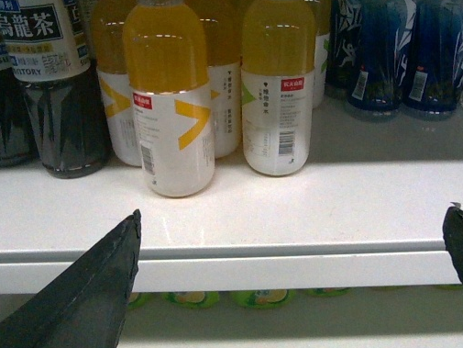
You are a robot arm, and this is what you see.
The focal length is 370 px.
gripper tip distance to the bottle seen at column 165, row 43:
0.20 meters
